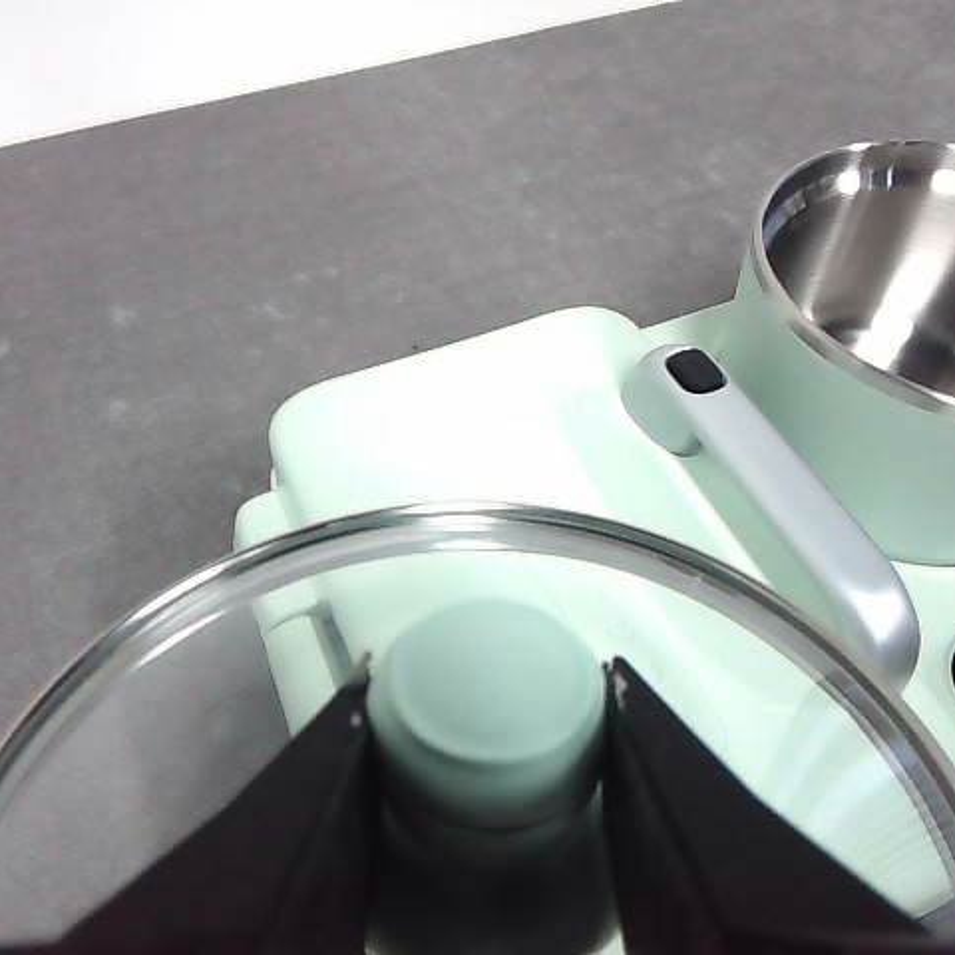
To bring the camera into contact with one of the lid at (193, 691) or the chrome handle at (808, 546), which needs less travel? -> the lid
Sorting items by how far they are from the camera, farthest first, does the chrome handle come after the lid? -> no
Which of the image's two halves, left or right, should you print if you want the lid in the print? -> left
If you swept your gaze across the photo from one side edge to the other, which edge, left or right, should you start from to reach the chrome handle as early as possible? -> right
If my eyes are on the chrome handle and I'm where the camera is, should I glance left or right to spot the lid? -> left
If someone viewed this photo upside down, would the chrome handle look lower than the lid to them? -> yes
